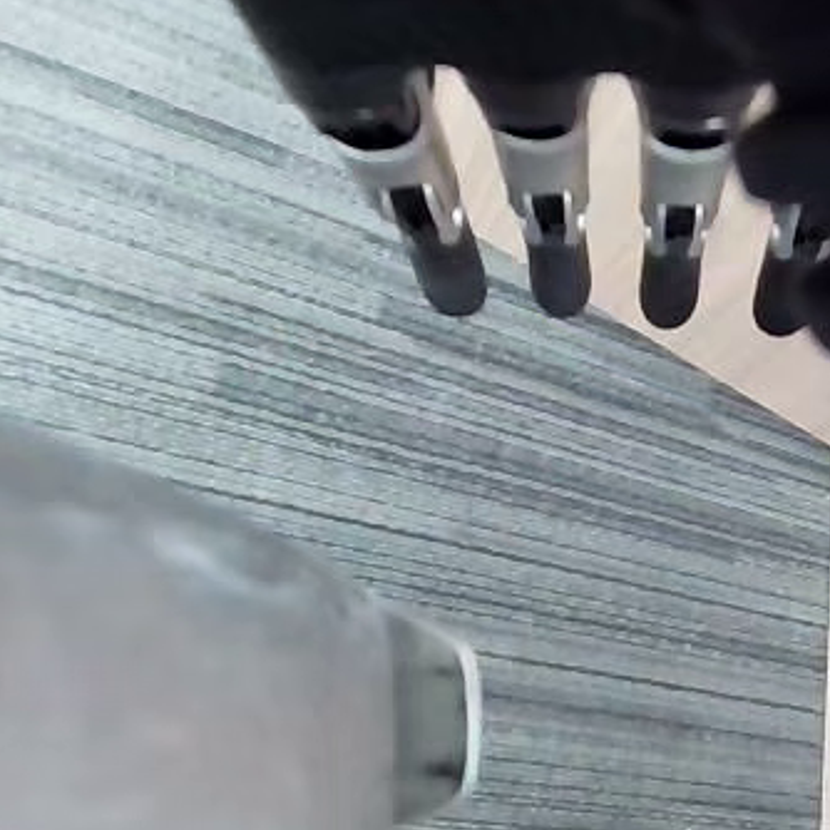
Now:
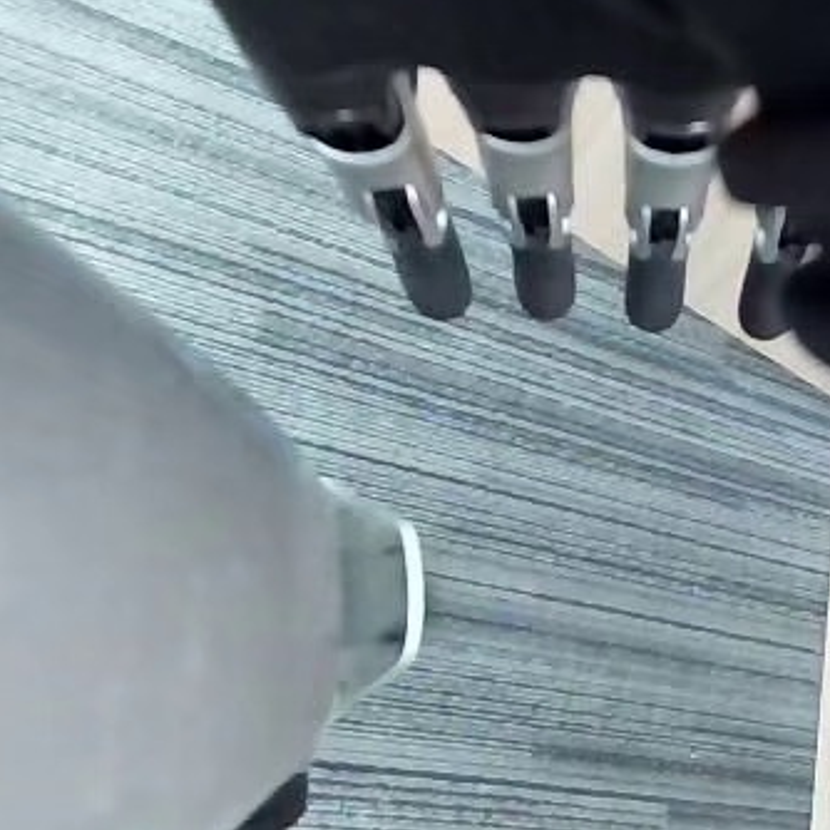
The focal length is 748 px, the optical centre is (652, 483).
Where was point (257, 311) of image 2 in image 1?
[214, 364]
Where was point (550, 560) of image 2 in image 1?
[529, 620]
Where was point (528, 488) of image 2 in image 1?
[505, 544]
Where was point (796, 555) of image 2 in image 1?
[792, 607]
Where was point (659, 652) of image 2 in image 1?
[648, 717]
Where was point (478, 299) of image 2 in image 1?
[455, 345]
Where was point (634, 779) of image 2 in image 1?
out of view
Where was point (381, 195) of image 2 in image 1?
moved
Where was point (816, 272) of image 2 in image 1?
on the gripper
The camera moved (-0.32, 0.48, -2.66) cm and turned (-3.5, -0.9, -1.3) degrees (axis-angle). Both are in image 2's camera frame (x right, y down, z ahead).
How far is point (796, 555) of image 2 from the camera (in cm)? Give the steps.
In image 1: (792, 607)
Lens distortion: small
Without the rotation = (792, 607) rotated by (3.5, 0.9, 1.3) degrees = (801, 564)
Disparity in y = 564 - 555 = 9 px, too small to triangulate
Estimated depth ≈ 58.5 cm
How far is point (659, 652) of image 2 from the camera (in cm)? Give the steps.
In image 1: (648, 717)
Lens distortion: small
Without the rotation = (648, 717) rotated by (3.5, 0.9, 1.3) degrees = (655, 668)
Disparity in y = 668 - 652 = 16 px
Pixels from centre = 668 - 483 = 185 px
Depth = (focal length * move down - pixels from centre * move ahead) / disparity = (748 * 0.48 - 185 * (-2.66)) / 16 = (359.04 - (-492.1)) / 16 = 851.14 / 16 = 53.2 cm
